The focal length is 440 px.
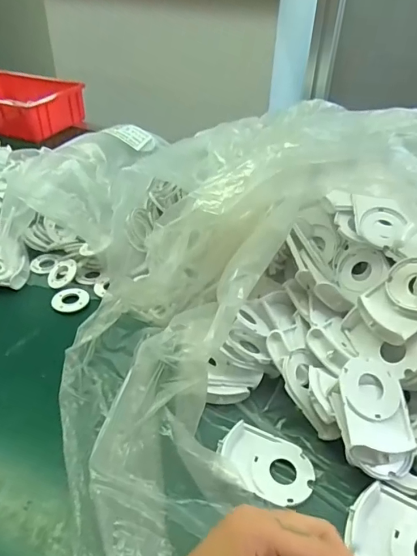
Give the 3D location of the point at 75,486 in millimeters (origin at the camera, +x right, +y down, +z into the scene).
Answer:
(-107, 168, 358)

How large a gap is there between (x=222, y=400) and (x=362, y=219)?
9.60 inches

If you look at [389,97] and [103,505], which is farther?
[389,97]

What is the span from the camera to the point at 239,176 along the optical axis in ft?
1.406

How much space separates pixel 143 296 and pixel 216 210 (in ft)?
0.420

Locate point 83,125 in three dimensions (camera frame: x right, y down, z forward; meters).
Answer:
(-0.324, -0.394, 1.143)

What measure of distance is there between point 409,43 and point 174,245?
6.216 ft

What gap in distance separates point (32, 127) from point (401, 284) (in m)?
0.902

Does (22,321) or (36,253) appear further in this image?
(36,253)

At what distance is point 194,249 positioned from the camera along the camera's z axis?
1.652 feet

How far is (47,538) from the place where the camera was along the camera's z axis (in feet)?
1.099

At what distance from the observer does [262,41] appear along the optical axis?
1.192 meters

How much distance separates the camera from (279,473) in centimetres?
37.8

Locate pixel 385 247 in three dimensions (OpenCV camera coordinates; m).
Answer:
(0.186, -0.032, 0.465)

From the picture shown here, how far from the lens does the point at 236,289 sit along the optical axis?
0.403 m

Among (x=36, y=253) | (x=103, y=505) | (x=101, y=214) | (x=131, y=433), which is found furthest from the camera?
(x=36, y=253)

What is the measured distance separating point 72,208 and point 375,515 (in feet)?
1.562

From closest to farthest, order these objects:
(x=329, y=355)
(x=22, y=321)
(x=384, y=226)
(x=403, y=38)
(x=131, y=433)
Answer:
(x=131, y=433) → (x=329, y=355) → (x=384, y=226) → (x=22, y=321) → (x=403, y=38)

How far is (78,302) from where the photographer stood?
1.822ft

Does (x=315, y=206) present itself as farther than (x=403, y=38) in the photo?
No

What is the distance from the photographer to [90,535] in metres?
0.334

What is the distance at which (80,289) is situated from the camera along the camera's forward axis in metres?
0.578

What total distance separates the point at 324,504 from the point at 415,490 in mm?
71
